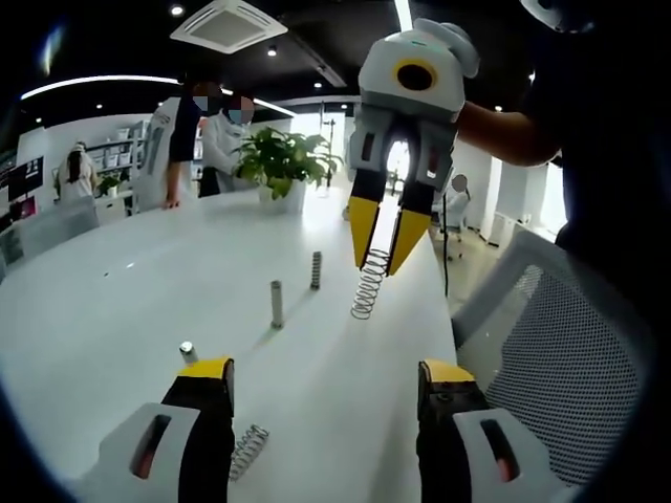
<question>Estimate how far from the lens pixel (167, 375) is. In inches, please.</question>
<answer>5.8</answer>
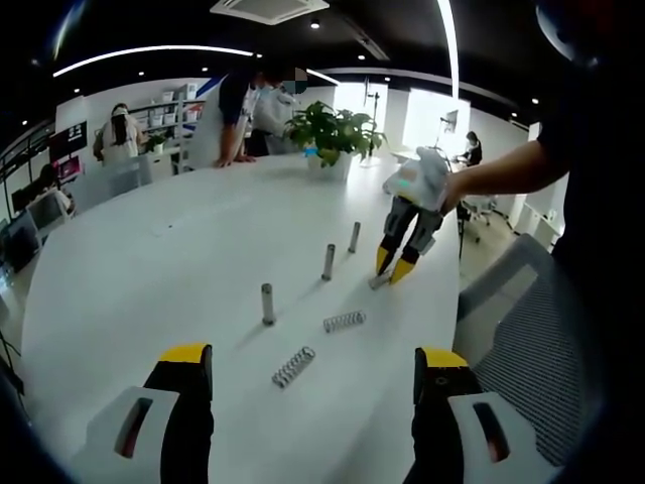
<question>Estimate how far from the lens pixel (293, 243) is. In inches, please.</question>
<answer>15.7</answer>
